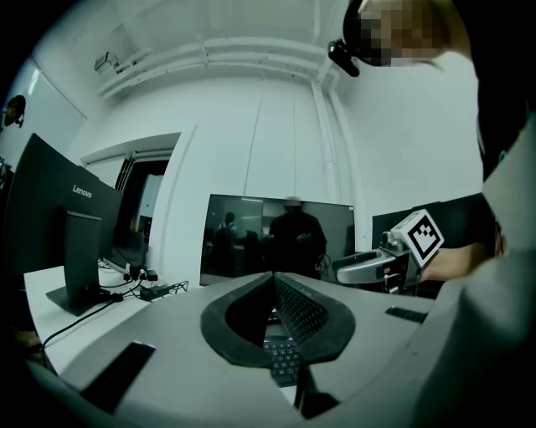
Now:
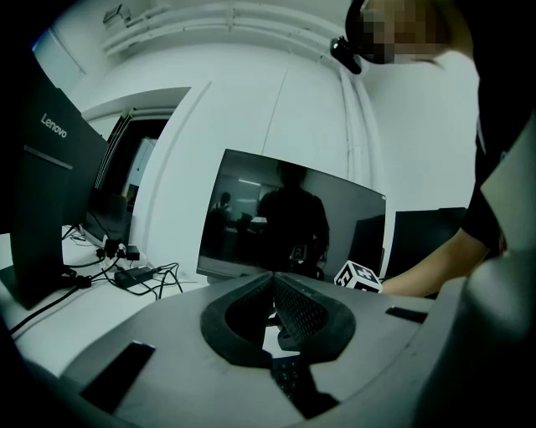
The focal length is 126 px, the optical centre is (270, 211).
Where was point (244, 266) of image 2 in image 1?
[231, 277]
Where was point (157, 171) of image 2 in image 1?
[165, 209]
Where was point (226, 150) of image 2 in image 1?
[211, 195]
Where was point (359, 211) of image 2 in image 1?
[324, 225]
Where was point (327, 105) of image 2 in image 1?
[302, 125]
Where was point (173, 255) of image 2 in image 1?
[184, 275]
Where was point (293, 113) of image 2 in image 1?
[270, 141]
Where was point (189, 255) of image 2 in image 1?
[194, 273]
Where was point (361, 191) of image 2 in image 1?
[324, 207]
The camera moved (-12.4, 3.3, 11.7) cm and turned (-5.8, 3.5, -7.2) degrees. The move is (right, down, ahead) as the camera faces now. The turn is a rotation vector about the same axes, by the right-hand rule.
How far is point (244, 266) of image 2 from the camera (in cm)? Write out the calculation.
Same point in image 1: (231, 277)
Lens distortion: too large to triangulate
Estimated depth: about 31.5 cm
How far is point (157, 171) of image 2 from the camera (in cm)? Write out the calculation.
Same point in image 1: (165, 209)
Lens distortion: too large to triangulate
Estimated depth: about 47.0 cm
